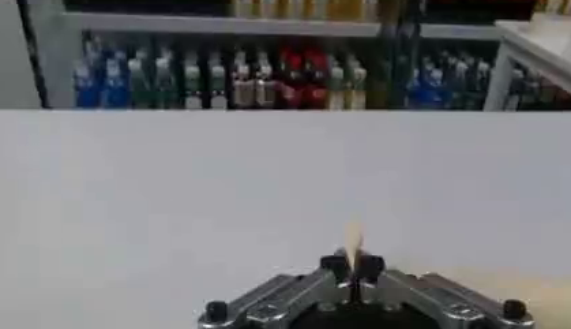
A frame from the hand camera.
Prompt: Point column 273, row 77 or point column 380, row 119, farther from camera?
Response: Point column 273, row 77

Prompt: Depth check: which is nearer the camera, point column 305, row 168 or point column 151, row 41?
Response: Point column 305, row 168

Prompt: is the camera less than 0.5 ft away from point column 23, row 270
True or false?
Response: False

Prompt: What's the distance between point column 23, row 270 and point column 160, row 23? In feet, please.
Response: 3.3 ft

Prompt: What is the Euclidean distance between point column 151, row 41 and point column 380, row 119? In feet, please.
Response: 3.6 ft

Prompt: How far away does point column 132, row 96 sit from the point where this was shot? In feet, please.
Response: 4.3 ft

